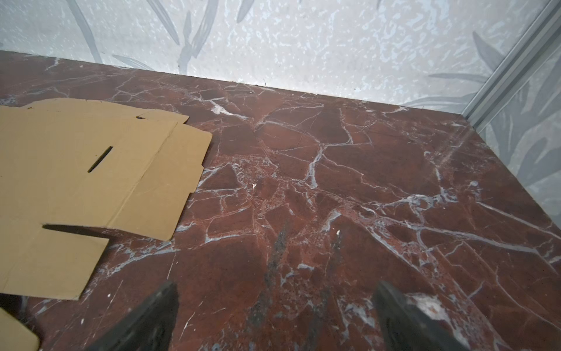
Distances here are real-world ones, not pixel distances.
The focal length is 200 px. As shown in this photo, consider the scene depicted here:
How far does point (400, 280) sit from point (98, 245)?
0.877ft

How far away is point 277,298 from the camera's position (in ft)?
0.518

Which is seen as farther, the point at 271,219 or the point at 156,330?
the point at 271,219

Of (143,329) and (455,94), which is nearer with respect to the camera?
(143,329)

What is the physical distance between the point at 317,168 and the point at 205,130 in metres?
0.170

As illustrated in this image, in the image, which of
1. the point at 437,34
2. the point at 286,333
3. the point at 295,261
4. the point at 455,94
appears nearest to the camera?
the point at 286,333

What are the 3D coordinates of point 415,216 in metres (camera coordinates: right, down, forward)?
(0.157, 0.040, 0.217)

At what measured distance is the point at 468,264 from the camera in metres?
0.186

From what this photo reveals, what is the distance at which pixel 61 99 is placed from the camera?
0.322 meters

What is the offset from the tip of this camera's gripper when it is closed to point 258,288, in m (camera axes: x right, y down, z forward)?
(-0.011, 0.035, 0.067)

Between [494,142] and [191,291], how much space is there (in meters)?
0.523

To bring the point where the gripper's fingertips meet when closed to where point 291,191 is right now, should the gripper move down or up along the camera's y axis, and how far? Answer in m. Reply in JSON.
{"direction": "up", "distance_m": 0.035}

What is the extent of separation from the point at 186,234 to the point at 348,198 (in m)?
0.175

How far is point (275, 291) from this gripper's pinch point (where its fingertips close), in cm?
7.7

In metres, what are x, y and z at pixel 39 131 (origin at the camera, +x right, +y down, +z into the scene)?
(-0.313, -0.058, 0.265)

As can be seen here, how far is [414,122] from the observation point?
34.1cm

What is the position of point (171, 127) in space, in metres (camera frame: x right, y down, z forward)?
(-0.135, -0.062, 0.265)

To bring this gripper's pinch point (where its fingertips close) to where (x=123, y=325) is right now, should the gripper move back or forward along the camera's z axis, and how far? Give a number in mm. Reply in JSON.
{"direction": "back", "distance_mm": 27}

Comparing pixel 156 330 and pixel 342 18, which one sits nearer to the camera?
pixel 156 330

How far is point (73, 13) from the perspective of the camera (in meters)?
0.397

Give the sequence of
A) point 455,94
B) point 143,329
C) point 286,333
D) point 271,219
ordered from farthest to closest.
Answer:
point 455,94
point 271,219
point 286,333
point 143,329

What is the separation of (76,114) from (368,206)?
1.357ft

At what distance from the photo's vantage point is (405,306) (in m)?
0.073

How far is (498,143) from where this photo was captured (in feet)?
1.144

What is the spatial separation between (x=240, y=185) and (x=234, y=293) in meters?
0.106

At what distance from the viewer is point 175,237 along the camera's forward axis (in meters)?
0.185

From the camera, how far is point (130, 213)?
185mm
